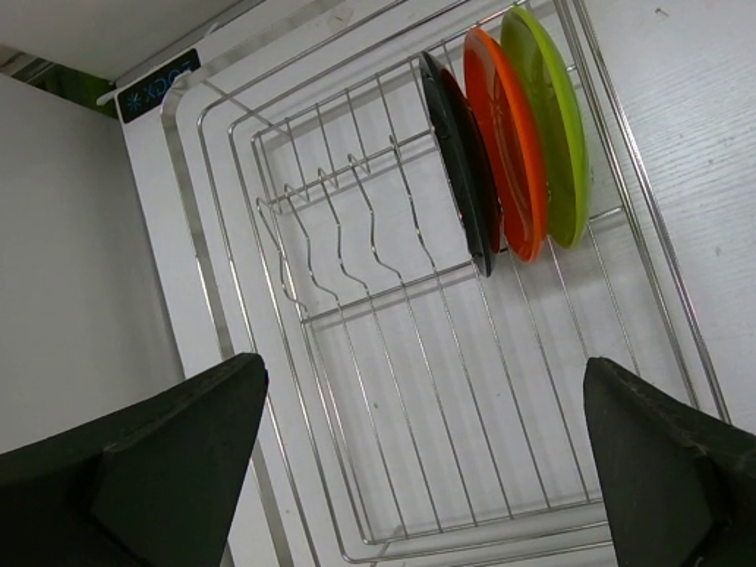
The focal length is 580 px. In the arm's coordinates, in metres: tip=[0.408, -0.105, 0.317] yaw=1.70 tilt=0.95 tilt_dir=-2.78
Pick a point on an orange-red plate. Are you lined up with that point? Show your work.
Orange-red plate: pixel (504, 145)
Where the gripper would land, going straight down: (565, 337)
Gap right in the picture ≈ -0.020 m
Gap up in the picture ≈ 0.116 m
Picture right, in the arm's axes = (cos(yaw), sin(yaw)) = (cos(1.70), sin(1.70)) = (-0.129, 0.992)
Picture up, in the arm's axes = (-sin(yaw), cos(yaw)) = (-0.992, -0.129)
Move = gap right · picture right + gap up · picture up = -0.020 · (-0.129, 0.992) + 0.116 · (-0.992, -0.129) = (-0.112, -0.035) m
New position = tip + move = (0.408, -0.105) + (-0.112, -0.035) = (0.296, -0.140) m
Distance to move = √((-0.112)² + (-0.035)²) = 0.117 m
Lined up (within 0.02 m)? 0.117 ≥ 0.02, so no
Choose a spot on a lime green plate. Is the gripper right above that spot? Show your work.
Lime green plate: pixel (556, 123)
Where the gripper would land, going straight down: (565, 337)
Gap right in the picture ≈ 0.014 m
Gap up in the picture ≈ 0.115 m
Picture right, in the arm's axes = (cos(yaw), sin(yaw)) = (cos(1.70), sin(1.70)) = (-0.129, 0.992)
Picture up, in the arm's axes = (-sin(yaw), cos(yaw)) = (-0.992, -0.129)
Move = gap right · picture right + gap up · picture up = 0.014 · (-0.129, 0.992) + 0.115 · (-0.992, -0.129) = (-0.116, -0.001) m
New position = tip + move = (0.408, -0.105) + (-0.116, -0.001) = (0.292, -0.106) m
Distance to move = √((-0.116)² + (-0.001)²) = 0.116 m
Lined up (within 0.02 m)? 0.116 ≥ 0.02, so no
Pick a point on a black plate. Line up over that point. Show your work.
Black plate: pixel (460, 167)
Where the gripper would land, going straight down: (565, 337)
Gap right in the picture ≈ -0.039 m
Gap up in the picture ≈ 0.097 m
Picture right, in the arm's axes = (cos(yaw), sin(yaw)) = (cos(1.70), sin(1.70)) = (-0.129, 0.992)
Picture up, in the arm's axes = (-sin(yaw), cos(yaw)) = (-0.992, -0.129)
Move = gap right · picture right + gap up · picture up = -0.039 · (-0.129, 0.992) + 0.097 · (-0.992, -0.129) = (-0.091, -0.051) m
New position = tip + move = (0.408, -0.105) + (-0.091, -0.051) = (0.317, -0.156) m
Distance to move = √((-0.091)² + (-0.051)²) = 0.104 m
Lined up before moving (within 0.02 m)? 0.104 ≥ 0.02, so no
